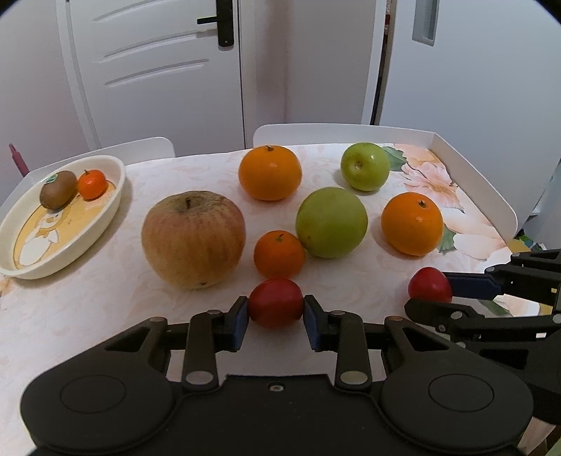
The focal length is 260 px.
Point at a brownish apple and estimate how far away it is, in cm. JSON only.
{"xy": [193, 233], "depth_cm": 14.5}
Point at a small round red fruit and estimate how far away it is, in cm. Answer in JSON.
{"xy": [275, 304], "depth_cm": 13.6}
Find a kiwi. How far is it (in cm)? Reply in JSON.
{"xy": [59, 189], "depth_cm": 22.5}
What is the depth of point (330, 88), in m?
0.491
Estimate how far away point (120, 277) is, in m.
0.187
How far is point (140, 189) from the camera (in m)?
0.268
